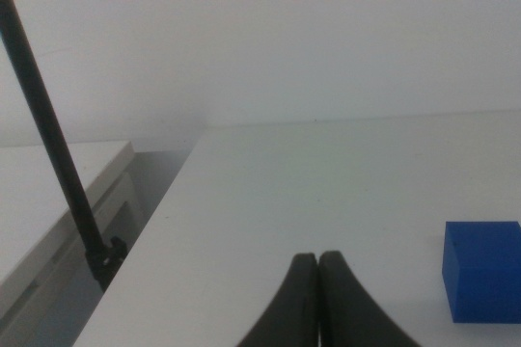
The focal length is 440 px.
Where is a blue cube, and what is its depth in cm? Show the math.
Location: (489, 272)
Endpoints: (491, 222), (491, 323)
Size in pixels = 323 − 222 = 101 px
True size ≈ 6.9 cm
Distance from the camera = focal length × true size / size in pixels = 440 × 6.9 / 101 = 30.1 cm
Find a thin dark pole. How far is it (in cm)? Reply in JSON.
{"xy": [58, 165], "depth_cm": 41.1}
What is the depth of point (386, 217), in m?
0.41
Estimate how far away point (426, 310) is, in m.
0.31
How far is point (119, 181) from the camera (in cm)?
57.6
